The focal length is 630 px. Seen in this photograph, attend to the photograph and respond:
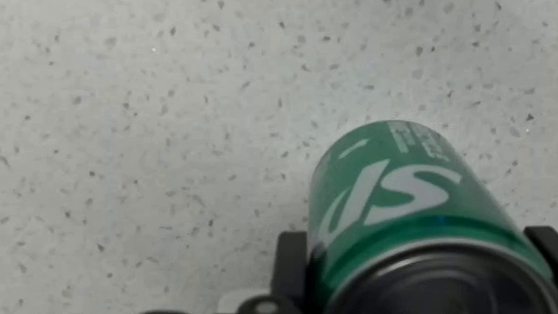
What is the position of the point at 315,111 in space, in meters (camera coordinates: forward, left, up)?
(0.221, -0.013, 0.016)

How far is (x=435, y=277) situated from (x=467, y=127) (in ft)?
0.340

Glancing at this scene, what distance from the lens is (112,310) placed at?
0.245 m

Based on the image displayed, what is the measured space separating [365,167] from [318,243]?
0.096 feet

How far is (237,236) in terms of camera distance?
23.5 cm

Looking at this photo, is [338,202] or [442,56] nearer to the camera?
[338,202]

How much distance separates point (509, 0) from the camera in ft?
0.682

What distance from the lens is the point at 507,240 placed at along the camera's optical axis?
0.424 feet

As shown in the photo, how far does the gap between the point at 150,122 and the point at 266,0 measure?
0.058 m

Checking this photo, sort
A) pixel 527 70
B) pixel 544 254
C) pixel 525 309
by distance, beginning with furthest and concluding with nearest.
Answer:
pixel 527 70 > pixel 544 254 > pixel 525 309

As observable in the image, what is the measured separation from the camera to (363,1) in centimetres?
21.1

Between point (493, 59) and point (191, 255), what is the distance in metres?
0.128

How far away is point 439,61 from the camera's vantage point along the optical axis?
214mm

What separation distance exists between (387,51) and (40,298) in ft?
0.527

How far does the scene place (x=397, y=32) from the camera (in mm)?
213

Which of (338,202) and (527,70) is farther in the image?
(527,70)

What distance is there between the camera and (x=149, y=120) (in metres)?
0.225

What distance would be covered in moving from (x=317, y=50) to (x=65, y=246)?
11.9cm

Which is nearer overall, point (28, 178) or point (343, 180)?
point (343, 180)

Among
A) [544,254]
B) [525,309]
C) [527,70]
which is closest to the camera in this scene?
[525,309]

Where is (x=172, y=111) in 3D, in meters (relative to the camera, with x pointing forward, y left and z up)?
(0.224, 0.037, 0.016)

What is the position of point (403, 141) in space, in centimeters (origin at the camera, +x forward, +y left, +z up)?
(18.0, -3.5, 0.4)

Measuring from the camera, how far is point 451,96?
0.217 metres
